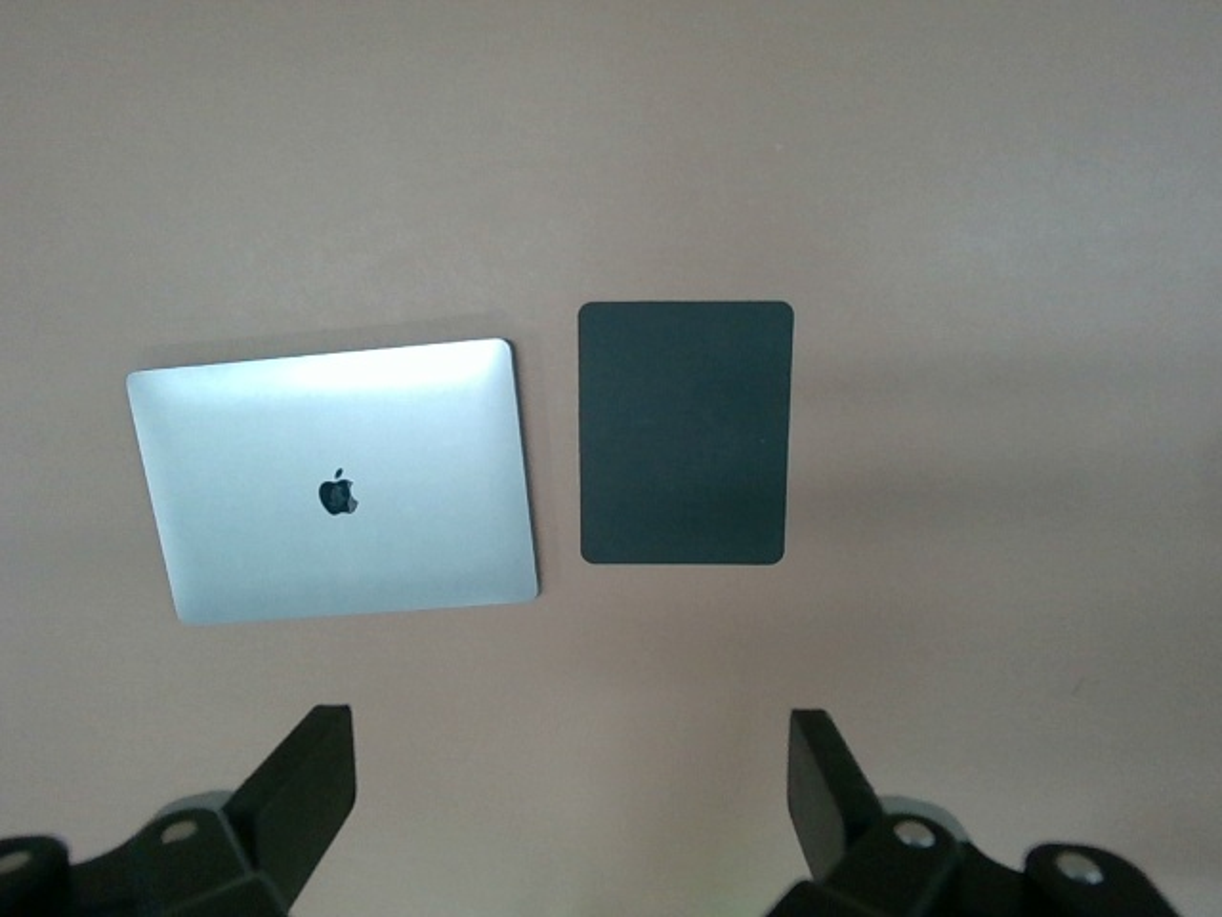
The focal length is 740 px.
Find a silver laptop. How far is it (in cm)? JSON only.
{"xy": [333, 482], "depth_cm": 58.6}
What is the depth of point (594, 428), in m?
0.580
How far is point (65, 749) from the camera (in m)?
0.643
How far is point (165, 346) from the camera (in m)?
0.574
